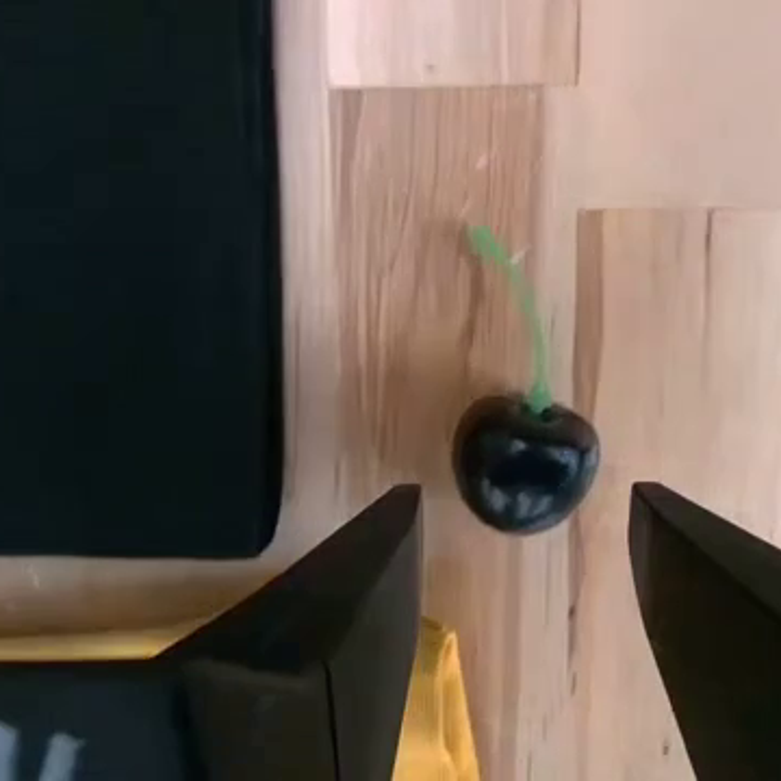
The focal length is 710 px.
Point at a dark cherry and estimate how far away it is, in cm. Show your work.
Position in the image: (526, 454)
Edges: (454, 451), (591, 481)
Span in pixels = √((591 - 454)² + (481 - 451)²) = 140 px
Real span ≈ 2.4 cm
Depth = focal length · real span / span in pixels = 710 · 2.4 / 140 = 12.2 cm
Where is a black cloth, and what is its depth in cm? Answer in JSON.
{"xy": [24, 311], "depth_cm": 11.7}
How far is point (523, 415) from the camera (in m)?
0.120
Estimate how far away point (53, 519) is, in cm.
12.6
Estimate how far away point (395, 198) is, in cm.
12.7
